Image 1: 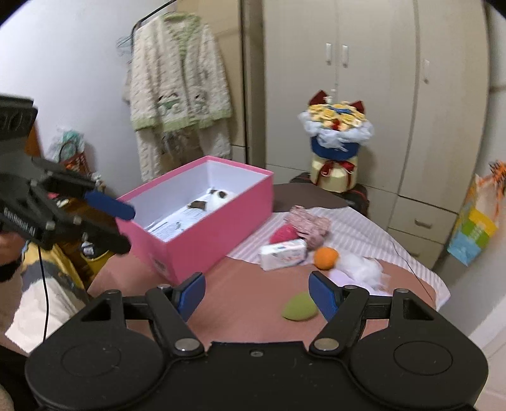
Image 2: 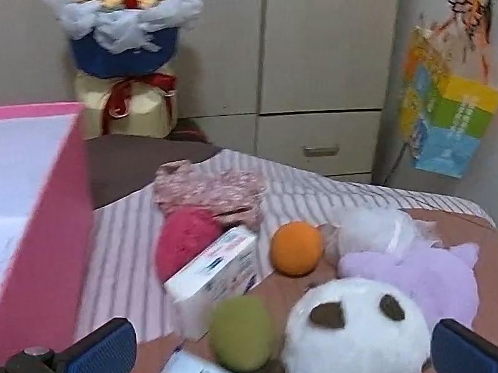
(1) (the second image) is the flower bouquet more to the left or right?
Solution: Left
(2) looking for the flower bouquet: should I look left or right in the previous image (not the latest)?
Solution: Right
